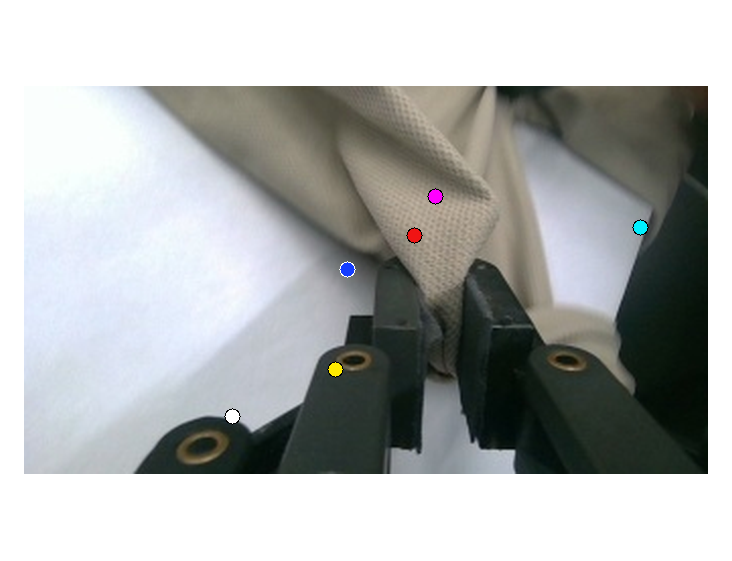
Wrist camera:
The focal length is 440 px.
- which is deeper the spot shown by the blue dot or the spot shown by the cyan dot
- the spot shown by the cyan dot
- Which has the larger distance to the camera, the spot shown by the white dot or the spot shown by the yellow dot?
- the spot shown by the white dot
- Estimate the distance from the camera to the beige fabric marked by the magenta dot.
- around 0.108 meters
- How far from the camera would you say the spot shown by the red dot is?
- around 0.103 meters
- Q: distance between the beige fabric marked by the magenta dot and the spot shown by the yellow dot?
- around 0.056 meters
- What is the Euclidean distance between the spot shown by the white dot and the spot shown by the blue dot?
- around 0.050 meters
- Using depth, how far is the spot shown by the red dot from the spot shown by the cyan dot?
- around 0.135 meters
